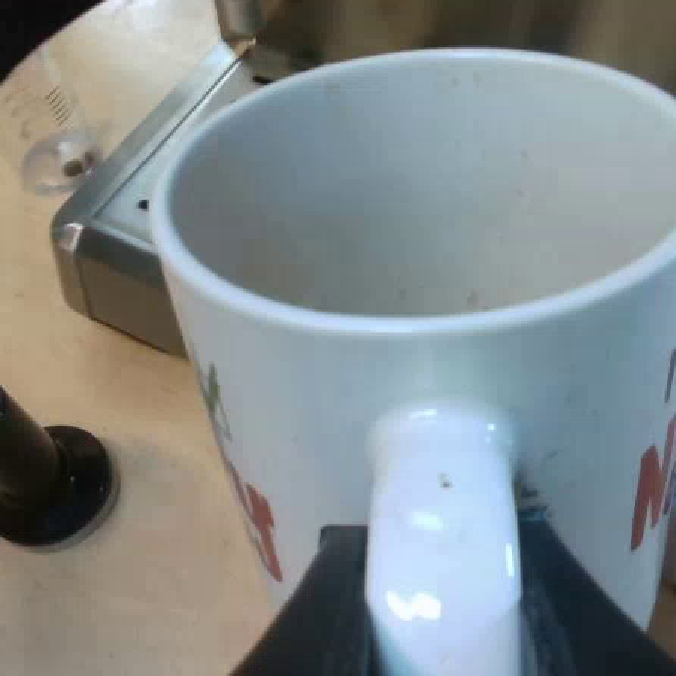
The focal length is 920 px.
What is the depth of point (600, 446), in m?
0.133
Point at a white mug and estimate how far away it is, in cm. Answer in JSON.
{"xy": [434, 255], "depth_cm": 18.6}
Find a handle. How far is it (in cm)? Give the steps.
Pixel: (444, 549)
Endpoints: (367, 562), (518, 561)
Span in the image = √((518 - 367)² + (562 - 561)²) = 151 px
Physical span ≈ 1.6 cm
Distance from the camera = focal length × physical span / span in the image = 920 × 1.6 / 151 = 9.7 cm
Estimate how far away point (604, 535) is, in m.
0.148
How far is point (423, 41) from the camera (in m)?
0.358
